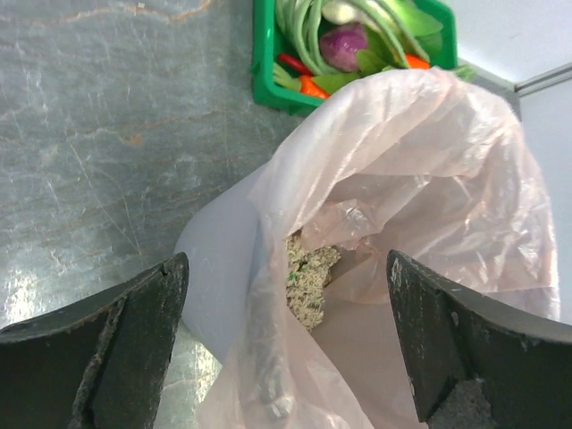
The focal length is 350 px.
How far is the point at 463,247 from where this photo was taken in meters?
0.283

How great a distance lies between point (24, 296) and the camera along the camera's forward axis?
308 millimetres

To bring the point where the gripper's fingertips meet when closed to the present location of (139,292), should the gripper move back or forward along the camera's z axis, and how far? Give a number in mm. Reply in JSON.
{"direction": "back", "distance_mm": 47}

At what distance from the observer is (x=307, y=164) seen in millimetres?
151

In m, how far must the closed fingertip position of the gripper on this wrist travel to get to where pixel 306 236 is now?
0.216

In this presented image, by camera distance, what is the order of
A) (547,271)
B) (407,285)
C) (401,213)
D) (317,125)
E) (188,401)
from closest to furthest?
(407,285) → (317,125) → (547,271) → (401,213) → (188,401)

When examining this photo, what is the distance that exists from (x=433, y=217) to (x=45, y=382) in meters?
0.288

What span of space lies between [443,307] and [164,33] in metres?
0.426

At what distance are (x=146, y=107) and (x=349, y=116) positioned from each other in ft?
0.958

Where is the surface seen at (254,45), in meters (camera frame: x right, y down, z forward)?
(-0.048, -0.218, 0.447)

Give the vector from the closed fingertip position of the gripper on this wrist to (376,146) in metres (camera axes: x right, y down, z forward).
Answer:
(0.058, -0.065, 0.080)

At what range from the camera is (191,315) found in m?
0.327

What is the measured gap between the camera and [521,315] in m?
0.082

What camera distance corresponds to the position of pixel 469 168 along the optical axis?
9.68 inches

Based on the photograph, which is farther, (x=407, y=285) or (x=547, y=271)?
(x=547, y=271)

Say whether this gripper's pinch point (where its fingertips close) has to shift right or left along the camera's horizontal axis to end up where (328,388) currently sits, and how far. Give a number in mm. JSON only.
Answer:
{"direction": "right", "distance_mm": 20}

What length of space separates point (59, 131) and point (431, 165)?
1.107 ft

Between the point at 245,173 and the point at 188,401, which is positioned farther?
the point at 245,173

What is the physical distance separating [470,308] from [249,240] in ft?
0.283

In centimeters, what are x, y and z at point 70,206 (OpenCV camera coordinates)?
(-21.2, -0.9, 33.3)

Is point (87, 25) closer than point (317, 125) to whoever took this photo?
No

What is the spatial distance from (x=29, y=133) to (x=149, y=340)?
1.028 feet

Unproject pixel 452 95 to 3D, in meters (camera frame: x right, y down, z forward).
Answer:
(0.095, -0.071, 0.206)

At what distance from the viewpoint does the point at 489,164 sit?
24.3 cm

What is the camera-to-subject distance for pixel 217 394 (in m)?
0.157

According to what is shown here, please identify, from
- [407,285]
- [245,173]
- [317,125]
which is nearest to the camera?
[407,285]

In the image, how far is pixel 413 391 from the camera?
4.70 inches
